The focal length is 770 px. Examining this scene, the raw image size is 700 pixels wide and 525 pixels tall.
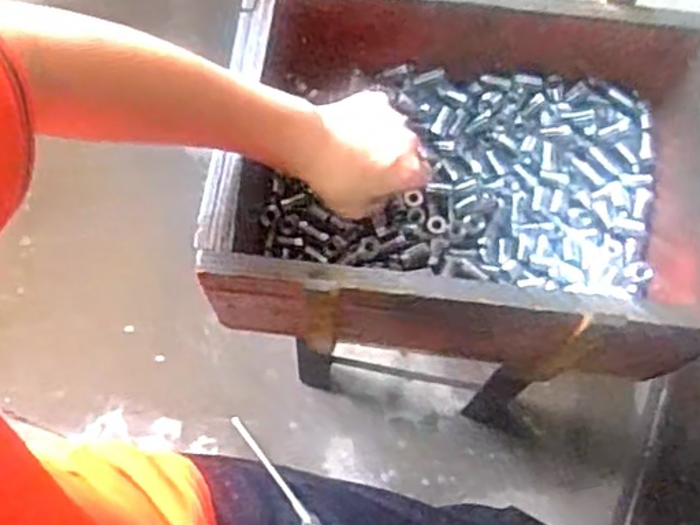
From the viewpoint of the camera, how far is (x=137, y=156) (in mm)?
1072

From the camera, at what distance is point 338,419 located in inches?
39.88

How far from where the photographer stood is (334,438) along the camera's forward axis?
3.285 ft

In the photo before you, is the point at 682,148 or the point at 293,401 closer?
the point at 682,148

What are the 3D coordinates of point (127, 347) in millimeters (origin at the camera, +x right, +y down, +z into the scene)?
(-303, 117, 1035)

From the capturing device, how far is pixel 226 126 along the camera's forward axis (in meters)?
0.47

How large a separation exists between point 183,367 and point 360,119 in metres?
0.58

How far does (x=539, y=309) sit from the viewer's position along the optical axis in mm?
503

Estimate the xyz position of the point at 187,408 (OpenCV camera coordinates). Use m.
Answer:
(-0.216, 0.194, 1.008)

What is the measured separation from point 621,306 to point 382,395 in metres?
0.56

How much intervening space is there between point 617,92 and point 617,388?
47.7 centimetres

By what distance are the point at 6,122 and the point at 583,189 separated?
1.544 ft

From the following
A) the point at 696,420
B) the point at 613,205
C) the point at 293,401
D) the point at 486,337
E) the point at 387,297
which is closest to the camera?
the point at 387,297

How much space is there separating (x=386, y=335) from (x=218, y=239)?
0.543 ft

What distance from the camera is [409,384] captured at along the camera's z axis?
103.2cm

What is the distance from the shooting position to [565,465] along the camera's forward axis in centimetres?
100.0

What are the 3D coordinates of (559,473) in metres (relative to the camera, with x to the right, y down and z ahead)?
(0.271, 0.274, 0.999)

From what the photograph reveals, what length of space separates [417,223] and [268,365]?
0.46m

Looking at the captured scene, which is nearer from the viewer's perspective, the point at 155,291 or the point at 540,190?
the point at 540,190

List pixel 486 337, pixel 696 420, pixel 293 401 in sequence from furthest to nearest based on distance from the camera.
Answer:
pixel 293 401 → pixel 696 420 → pixel 486 337

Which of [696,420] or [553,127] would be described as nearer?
[553,127]

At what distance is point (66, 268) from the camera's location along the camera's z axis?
3.492ft

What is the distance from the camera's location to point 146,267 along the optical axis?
106.1cm
